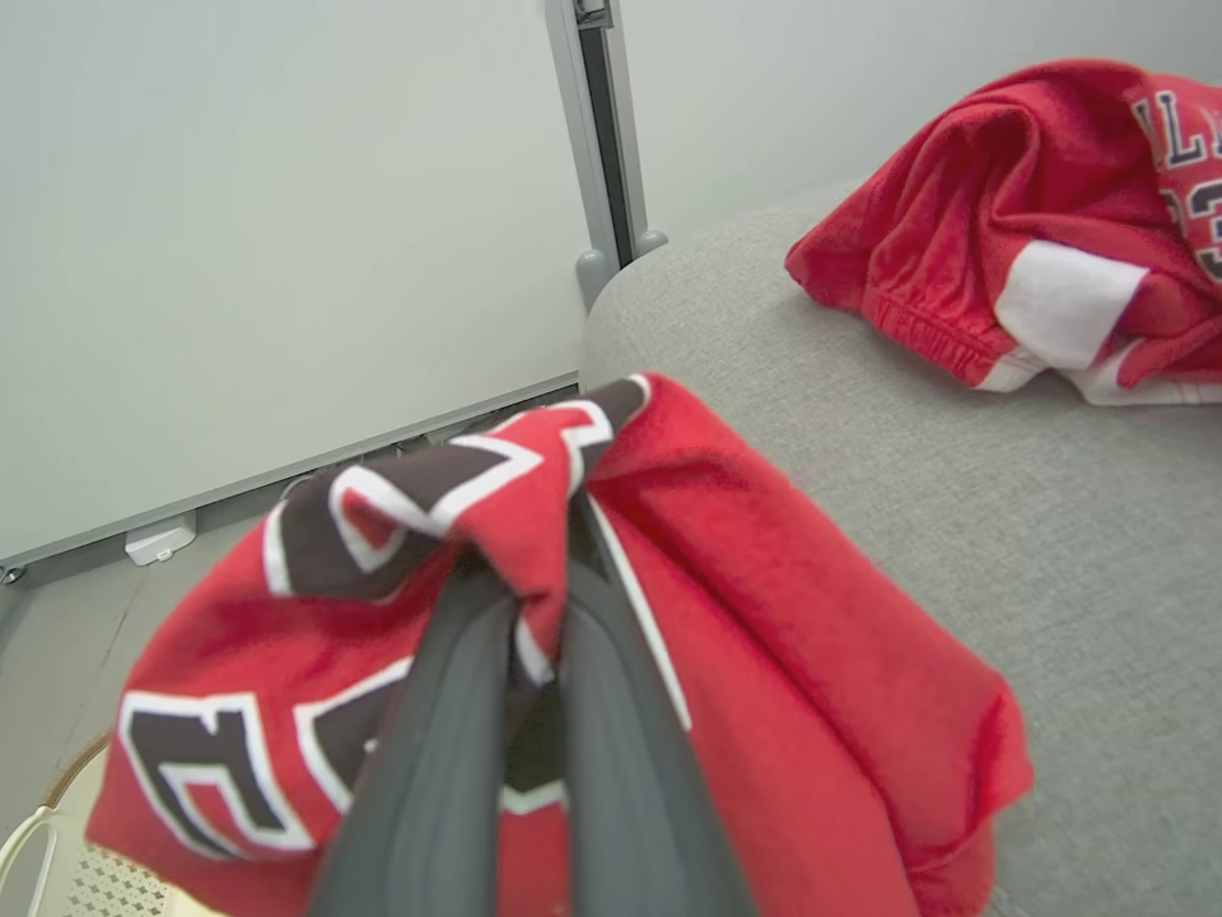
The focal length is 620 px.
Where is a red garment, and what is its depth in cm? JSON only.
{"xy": [1101, 233], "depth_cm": 20.3}
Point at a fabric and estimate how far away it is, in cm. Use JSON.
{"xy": [1119, 543], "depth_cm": 19.6}
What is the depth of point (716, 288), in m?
0.398
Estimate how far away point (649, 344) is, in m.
0.400
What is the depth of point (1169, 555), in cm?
18.8
